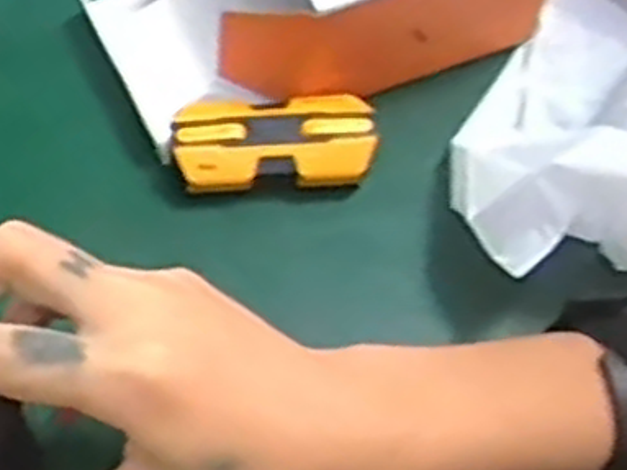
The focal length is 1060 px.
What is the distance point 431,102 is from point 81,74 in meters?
0.148

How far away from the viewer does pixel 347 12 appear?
0.419 metres

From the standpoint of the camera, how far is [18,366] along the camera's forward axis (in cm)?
25.3

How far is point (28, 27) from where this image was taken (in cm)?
47.5

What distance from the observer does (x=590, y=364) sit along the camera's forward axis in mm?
339

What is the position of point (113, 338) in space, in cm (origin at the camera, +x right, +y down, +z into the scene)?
(-5.1, 2.7, 26.9)

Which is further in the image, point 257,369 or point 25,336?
point 257,369

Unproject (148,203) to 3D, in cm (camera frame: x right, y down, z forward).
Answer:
(-6.6, -1.3, 42.2)

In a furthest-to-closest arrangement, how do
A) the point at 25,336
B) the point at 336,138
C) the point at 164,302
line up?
1. the point at 336,138
2. the point at 164,302
3. the point at 25,336

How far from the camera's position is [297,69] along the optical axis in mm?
441

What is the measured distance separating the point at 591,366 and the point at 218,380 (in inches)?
4.85

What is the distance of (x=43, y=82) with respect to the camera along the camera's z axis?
1.488 ft

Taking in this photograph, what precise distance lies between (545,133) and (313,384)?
8.01 inches

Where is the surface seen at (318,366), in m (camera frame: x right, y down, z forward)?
(0.001, 0.038, 0.312)

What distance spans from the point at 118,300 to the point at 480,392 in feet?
0.372

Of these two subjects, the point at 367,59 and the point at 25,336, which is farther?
the point at 367,59

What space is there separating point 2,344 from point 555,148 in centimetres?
22.3

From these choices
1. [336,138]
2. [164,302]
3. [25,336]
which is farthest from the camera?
[336,138]

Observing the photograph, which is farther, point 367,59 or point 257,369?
point 367,59

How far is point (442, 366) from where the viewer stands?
13.13 inches

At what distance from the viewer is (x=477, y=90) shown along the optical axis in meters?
0.468

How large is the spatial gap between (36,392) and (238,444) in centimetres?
5.7

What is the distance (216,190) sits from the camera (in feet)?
1.389
